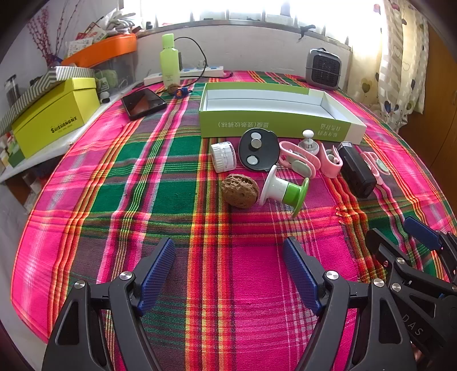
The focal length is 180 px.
If an ultrasonic sensor beside the lens pinged both, which echo would return first: the phone or the black disc?
(A) the black disc
(B) the phone
A

Between the claim that the walnut is further left than the green bottle at (x=170, y=63) and the claim that the green bottle at (x=170, y=63) is further left than the walnut, which is mistaken, the first claim or the second claim?
(A) the first claim
(B) the second claim
A

To get the phone more centred, should the arm rotate the camera a bit left?
(A) no
(B) yes
B

Suppose scene points in front of the lens get negative z values. Which object's z is the maximum of the two, the walnut or the green bottle at (x=170, y=63)?
(A) the green bottle
(B) the walnut
B

If a portrait-mode effect kept the foreground crisp and blurred the background, which of the phone or the white cap at (x=223, y=157) would end up sharper?
(A) the phone
(B) the white cap
B

Scanning this photo from bottom to top, which do you reach first, the walnut or the phone?
(A) the phone
(B) the walnut
B

